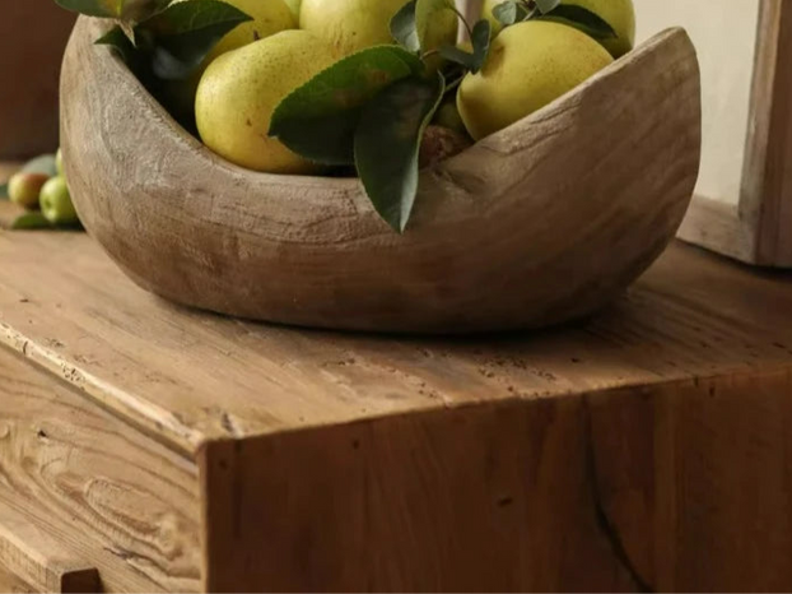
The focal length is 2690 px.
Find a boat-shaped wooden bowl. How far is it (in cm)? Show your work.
Pixel: (336, 246)
Edges: (82, 210), (688, 200)
Size in pixels = √((688 − 82)² + (210 − 200)²) = 606 px
Physical size ≈ 31.6 cm
Depth = focal length × physical size ÷ size in pixels = 2690 × 31.6 ÷ 606 = 140.3 cm
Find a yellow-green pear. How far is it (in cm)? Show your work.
Pixel: (526, 74)
Edges: (460, 115), (591, 37)
Size in pixels = √((591 − 460)² + (115 − 37)²) = 152 px
Physical size ≈ 8.1 cm
Depth = focal length × physical size ÷ size in pixels = 2690 × 8.1 ÷ 152 = 143.3 cm
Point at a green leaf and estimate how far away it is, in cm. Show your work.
Pixel: (395, 144)
Edges: (381, 217), (409, 78)
Size in pixels = √((409 − 381)² + (217 − 78)²) = 142 px
Physical size ≈ 7.3 cm
Depth = focal length × physical size ÷ size in pixels = 2690 × 7.3 ÷ 142 = 138.3 cm
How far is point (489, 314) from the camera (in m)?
1.406
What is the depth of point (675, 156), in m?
1.398
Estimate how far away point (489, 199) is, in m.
1.378
